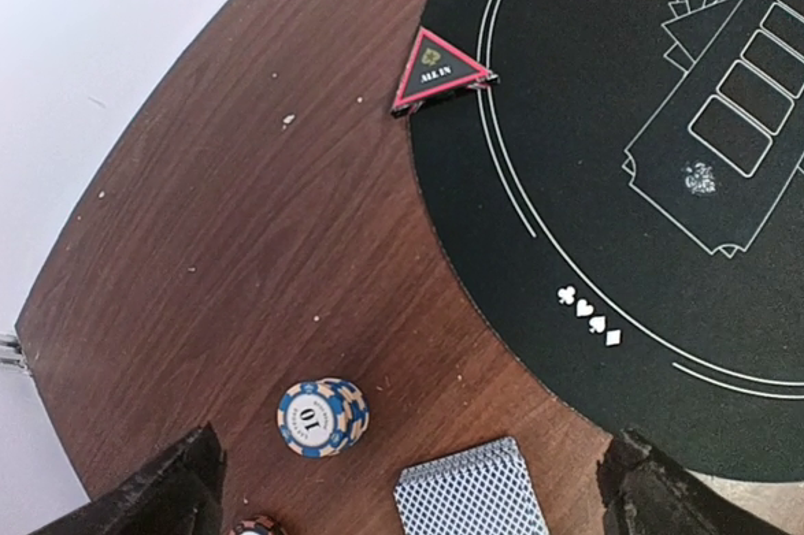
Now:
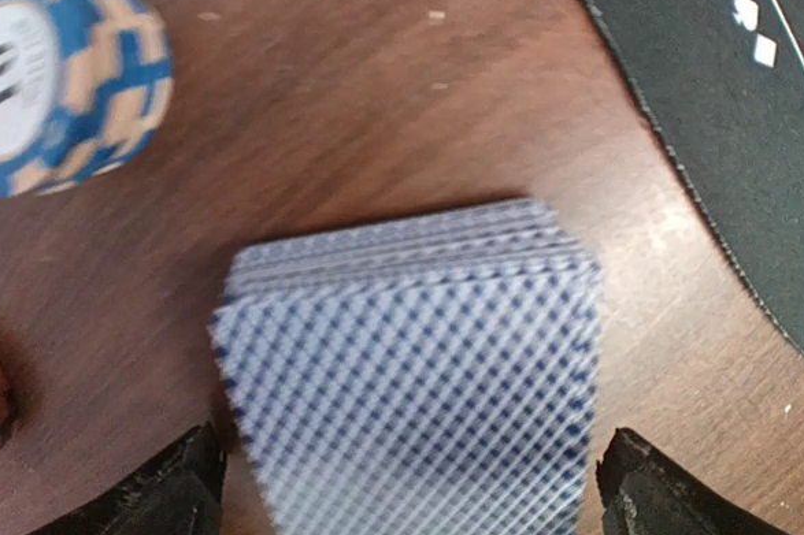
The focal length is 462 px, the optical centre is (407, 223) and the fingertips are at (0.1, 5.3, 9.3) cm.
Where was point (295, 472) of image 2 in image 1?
out of view
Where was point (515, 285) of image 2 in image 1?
[498, 468]
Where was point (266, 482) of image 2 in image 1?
out of view
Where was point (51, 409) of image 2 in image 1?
out of view
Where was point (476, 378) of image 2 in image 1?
[492, 508]
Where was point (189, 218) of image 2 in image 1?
[382, 461]
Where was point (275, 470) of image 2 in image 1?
out of view
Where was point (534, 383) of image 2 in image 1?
[515, 507]
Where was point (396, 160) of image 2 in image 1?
[455, 432]
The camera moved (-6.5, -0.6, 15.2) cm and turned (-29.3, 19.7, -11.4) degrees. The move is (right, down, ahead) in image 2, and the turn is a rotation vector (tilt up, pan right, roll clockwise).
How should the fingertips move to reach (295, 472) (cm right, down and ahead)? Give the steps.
In image 1: out of view, so can't triangulate
Depth: about 7.8 cm
Right of the camera: about -2.1 cm
Down from the camera: about 4.8 cm
Offset = (right, down, depth) - fingertips = (-2.1, 4.8, 7.8) - (0.1, 5.3, 9.3) = (-2.2, -0.5, -1.5) cm
Between the fingers? maybe
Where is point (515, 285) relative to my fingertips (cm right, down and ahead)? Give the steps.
In image 1: (498, 468)
Lens distortion: large, but it has little effect on this depth
With the camera's turn undone = (498, 468) rotated by (29.3, -19.7, 11.4) degrees = (311, 208)
Parallax in x = 311 - 515 = -204 px
Pixels from centre = 311 - 407 = -96 px
Depth = (focal length * move right - pixels from centre * move ahead) / parallax = (462 * (-6.5) - (-96) * 15.2) / (-204) = (-3003 - (-1459.2)) / (-204) = -1543.8 / (-204) = 7.6 cm
Right of the camera = (x - centre x) * depth / focal length = (515 - 407) * 7.6 / 462 = 1.8 cm
Down from the camera = (y - centre y) * depth / focal length = (285 - 223) * 7.6 / 462 = 1.0 cm
Offset = (right, down, depth) - fingertips = (1.8, 1.0, 7.6) - (0.1, 5.3, 9.3) = (1.7, -4.3, -1.7) cm
Between the fingers? no
